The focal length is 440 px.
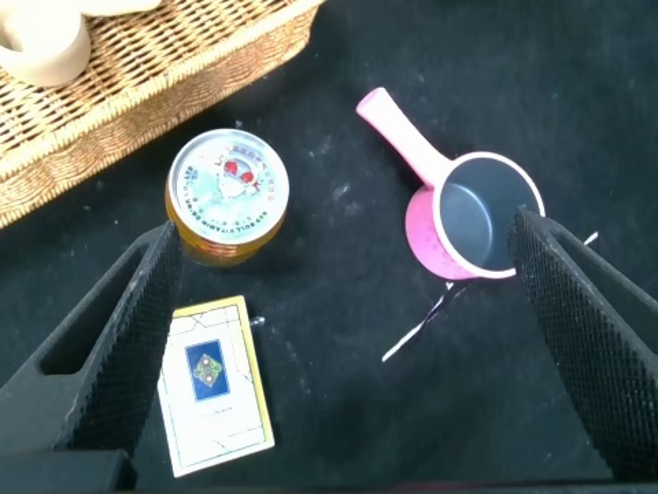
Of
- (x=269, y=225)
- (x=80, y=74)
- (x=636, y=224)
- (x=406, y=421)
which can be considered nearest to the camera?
(x=269, y=225)

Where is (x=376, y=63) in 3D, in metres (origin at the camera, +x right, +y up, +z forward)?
(0.037, 0.146, 0.353)

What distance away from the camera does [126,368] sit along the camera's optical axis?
0.08 metres

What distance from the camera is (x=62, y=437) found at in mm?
62

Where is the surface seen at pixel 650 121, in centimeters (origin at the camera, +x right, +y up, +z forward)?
(31.2, 12.2, 44.0)

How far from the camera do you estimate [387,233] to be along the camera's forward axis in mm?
336

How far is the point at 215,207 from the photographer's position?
0.22 meters

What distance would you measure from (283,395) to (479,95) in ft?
0.95

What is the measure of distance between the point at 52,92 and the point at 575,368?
318mm

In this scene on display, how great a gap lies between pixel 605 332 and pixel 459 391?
0.27 m

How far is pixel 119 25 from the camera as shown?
0.29m

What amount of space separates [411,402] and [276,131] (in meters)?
0.22

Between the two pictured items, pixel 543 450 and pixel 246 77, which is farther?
pixel 543 450

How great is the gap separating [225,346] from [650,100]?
18.25 inches

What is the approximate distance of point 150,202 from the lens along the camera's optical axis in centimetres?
28.9

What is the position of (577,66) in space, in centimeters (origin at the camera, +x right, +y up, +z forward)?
(23.2, 16.8, 42.0)

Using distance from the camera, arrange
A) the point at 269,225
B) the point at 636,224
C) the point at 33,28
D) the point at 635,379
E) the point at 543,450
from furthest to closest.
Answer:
1. the point at 636,224
2. the point at 543,450
3. the point at 33,28
4. the point at 269,225
5. the point at 635,379

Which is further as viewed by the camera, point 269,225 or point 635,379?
point 269,225

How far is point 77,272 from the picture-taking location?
270mm

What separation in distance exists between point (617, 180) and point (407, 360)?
0.27 metres

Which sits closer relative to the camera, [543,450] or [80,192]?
[80,192]

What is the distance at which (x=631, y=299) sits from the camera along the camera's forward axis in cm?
8.8

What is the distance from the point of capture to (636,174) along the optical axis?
424 mm
